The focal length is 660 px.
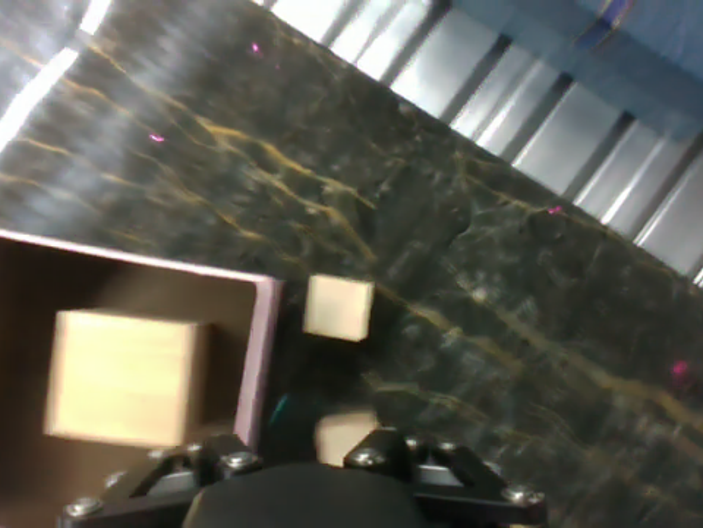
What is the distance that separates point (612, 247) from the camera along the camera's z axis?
37.4cm

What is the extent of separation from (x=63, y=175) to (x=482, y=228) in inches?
9.37

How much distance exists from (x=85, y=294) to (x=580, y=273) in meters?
0.275

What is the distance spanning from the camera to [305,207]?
0.371 m

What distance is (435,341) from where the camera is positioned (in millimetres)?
370

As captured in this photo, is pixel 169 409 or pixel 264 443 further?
pixel 264 443

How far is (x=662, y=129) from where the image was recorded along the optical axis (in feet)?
1.220

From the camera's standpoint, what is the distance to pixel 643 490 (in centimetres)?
37.1

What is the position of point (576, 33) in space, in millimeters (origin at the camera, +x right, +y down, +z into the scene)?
(108, -111, 327)

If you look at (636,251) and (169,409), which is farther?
(636,251)

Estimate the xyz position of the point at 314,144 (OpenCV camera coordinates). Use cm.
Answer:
(-2.1, -6.7, 37.2)

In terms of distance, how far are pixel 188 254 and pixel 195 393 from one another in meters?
0.079

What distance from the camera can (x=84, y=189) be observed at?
368 mm

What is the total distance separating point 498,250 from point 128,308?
8.23 inches

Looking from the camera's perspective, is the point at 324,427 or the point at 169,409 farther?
the point at 324,427

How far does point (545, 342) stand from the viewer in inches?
14.63

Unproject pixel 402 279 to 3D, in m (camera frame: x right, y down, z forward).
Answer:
(0.028, 0.009, 0.371)

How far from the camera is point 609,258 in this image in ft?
1.227

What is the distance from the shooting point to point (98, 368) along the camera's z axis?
304 millimetres

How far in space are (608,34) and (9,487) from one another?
38.7 centimetres
